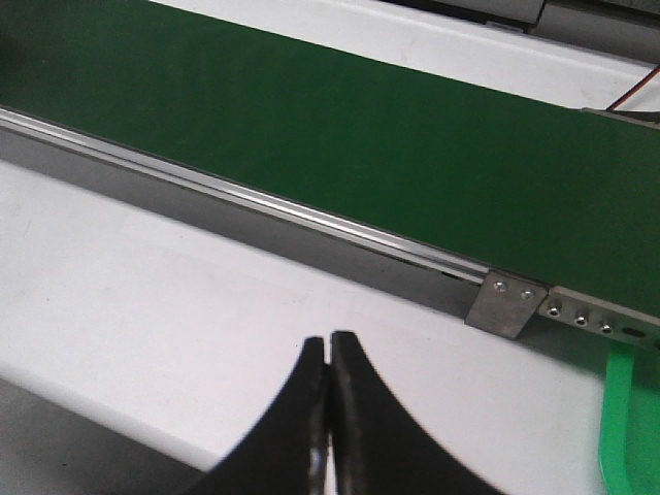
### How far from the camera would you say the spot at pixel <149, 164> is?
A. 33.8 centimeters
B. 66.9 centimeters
A

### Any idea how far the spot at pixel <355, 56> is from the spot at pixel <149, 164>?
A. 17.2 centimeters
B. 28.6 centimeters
A

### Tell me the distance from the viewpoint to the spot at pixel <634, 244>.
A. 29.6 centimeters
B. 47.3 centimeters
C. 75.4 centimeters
A

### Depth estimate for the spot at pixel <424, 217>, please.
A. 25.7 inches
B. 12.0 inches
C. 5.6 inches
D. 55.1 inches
B

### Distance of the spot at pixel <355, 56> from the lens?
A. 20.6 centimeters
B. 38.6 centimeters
B

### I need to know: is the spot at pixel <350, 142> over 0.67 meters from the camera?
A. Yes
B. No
B

